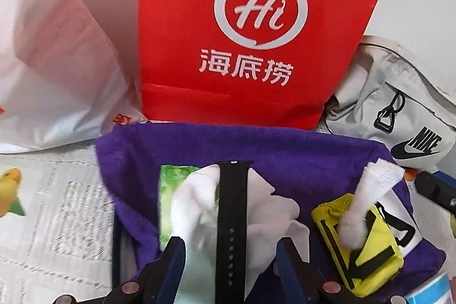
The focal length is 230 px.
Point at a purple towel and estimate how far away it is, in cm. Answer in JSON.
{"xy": [311, 168], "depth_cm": 27.4}
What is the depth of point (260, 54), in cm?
20.4
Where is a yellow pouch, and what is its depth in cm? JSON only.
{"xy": [364, 270], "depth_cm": 18.6}
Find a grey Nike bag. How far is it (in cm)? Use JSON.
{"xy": [390, 100], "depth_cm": 25.6}
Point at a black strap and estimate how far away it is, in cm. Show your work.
Location: (231, 251)
Endpoints: (216, 245), (246, 245)
Size in pixels = 246 − 216 = 30 px
Physical size ≈ 2.0 cm
Distance from the camera = focal length × physical size / size in pixels = 230 × 2.0 / 30 = 15.3 cm
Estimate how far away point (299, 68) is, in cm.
21.7
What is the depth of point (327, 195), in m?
0.257
